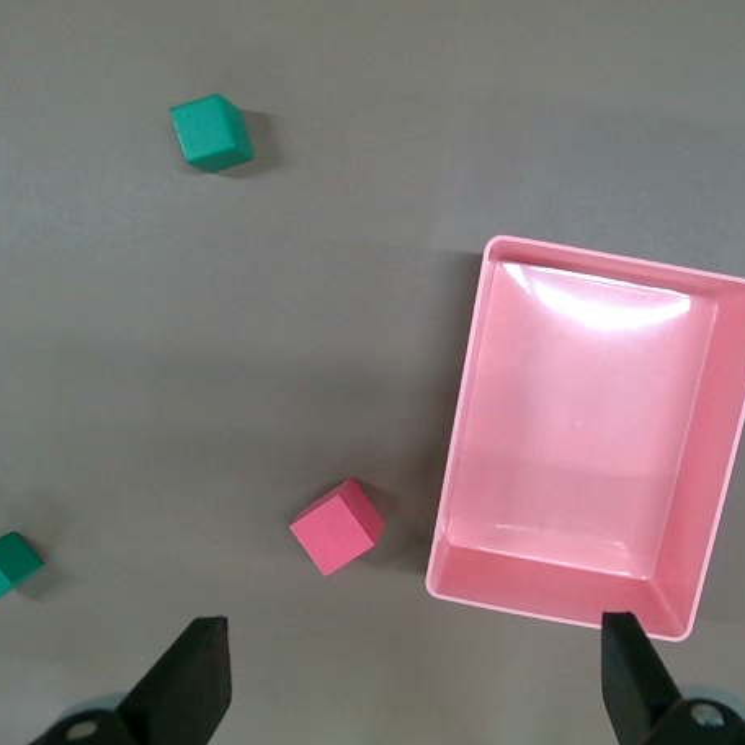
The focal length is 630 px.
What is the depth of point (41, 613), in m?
0.70
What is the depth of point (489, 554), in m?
0.65
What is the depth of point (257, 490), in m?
0.66
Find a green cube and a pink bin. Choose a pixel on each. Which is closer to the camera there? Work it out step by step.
Green cube: at (209, 123), depth ≈ 56.0 cm
Pink bin: at (611, 366), depth ≈ 61.8 cm
Comparison: 56.0 < 61.8
Closer: green cube
